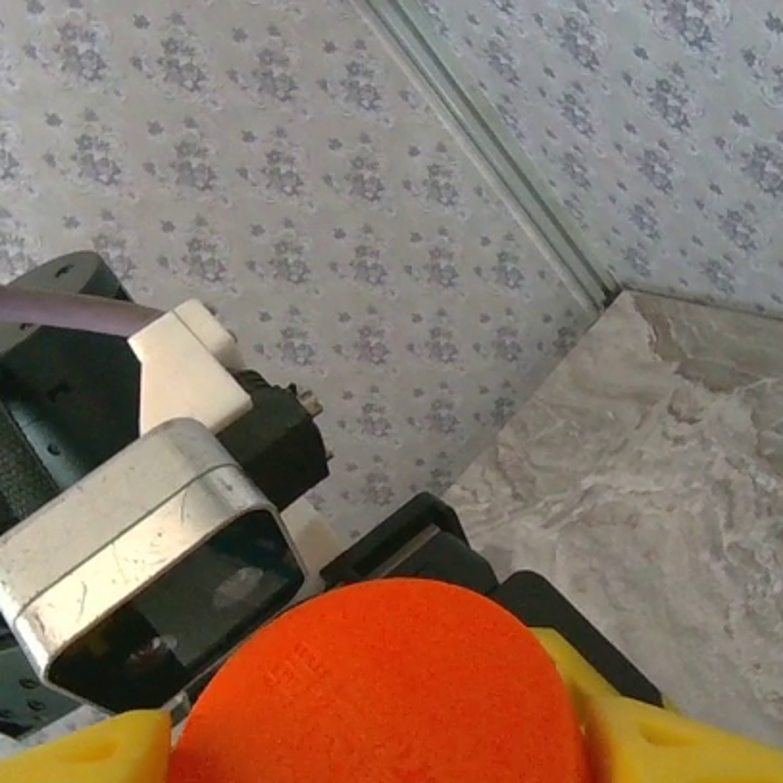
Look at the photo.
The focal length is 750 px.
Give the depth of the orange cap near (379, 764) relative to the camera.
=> 8.1 cm
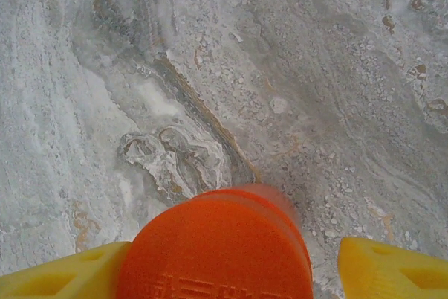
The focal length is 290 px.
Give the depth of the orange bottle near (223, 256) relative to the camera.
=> 7.0 cm
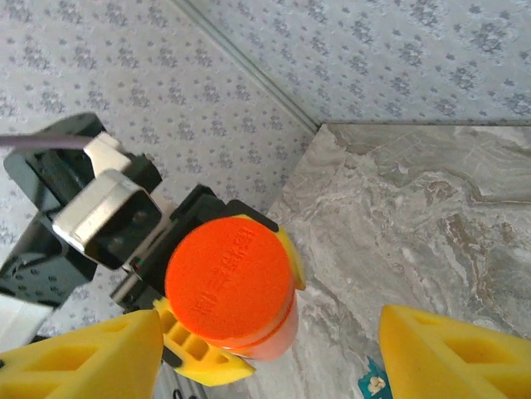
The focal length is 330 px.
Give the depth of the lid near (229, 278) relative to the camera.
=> 12.2 cm
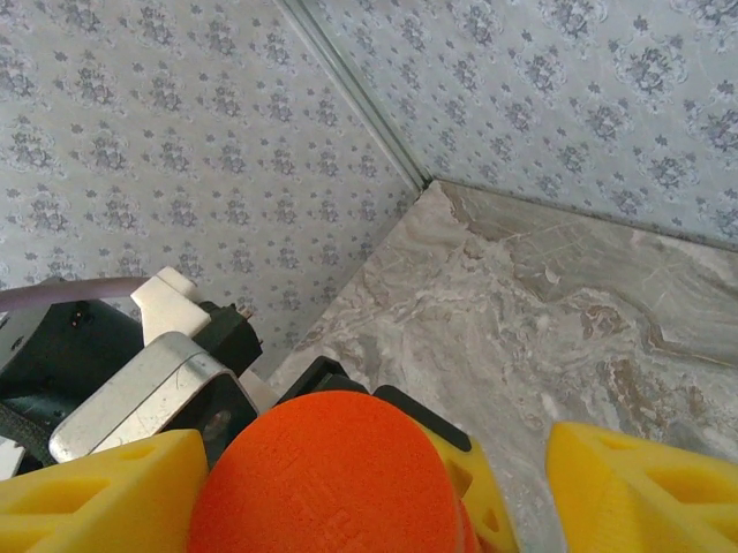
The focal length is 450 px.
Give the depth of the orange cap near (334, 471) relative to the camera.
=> 8.4 cm
